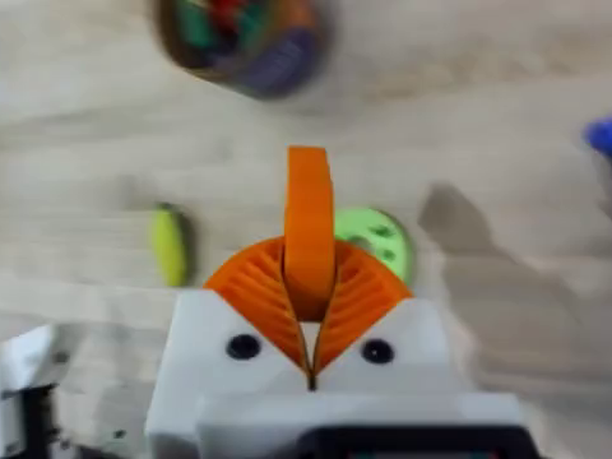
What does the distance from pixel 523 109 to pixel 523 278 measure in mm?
138

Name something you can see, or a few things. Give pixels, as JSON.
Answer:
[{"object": "orange wedge", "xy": [307, 236]}]

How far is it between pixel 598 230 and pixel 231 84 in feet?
1.075

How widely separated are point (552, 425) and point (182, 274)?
0.367 meters

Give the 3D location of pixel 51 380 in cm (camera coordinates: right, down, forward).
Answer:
(-20.6, 12.3, 37.7)

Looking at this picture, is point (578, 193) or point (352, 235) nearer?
point (578, 193)

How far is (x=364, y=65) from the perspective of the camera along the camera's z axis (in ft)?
1.454

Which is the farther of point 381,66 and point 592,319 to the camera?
point 381,66

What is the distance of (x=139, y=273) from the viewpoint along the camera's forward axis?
55.1cm

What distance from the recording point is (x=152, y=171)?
556mm

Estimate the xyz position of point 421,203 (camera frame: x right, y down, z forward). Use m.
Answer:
(0.101, -0.023, 0.412)

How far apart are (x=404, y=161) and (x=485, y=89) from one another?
0.290 ft

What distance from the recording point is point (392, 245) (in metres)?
0.399

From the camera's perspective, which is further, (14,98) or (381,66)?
(14,98)

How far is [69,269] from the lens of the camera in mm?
605

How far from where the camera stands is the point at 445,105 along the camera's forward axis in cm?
40.8

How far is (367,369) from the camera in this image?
0.373 feet

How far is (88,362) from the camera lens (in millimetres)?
577
